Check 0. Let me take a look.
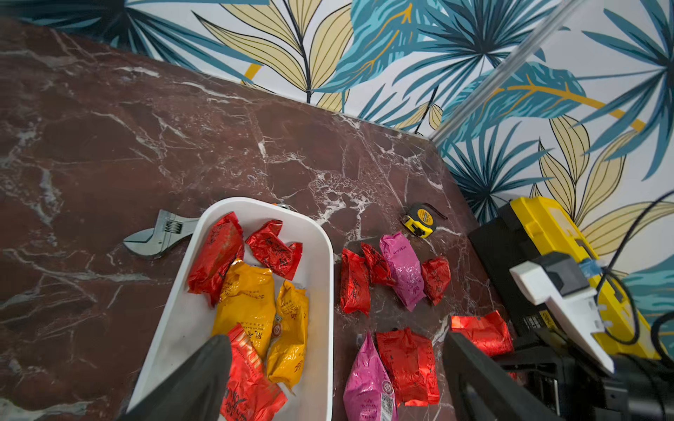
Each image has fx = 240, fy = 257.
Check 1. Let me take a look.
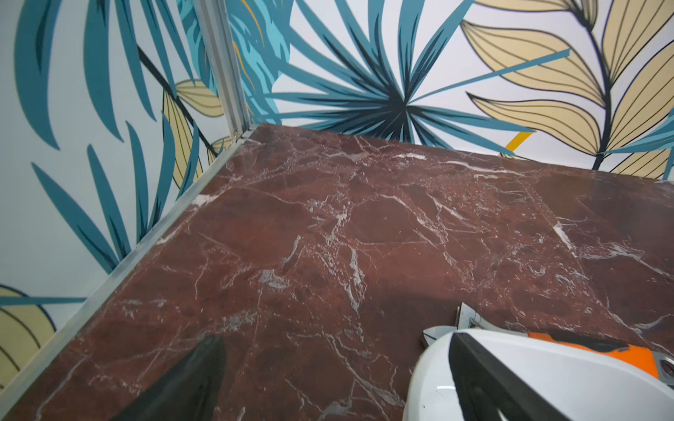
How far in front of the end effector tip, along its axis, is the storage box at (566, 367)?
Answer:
2 cm
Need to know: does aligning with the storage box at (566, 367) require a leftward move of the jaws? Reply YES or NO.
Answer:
NO
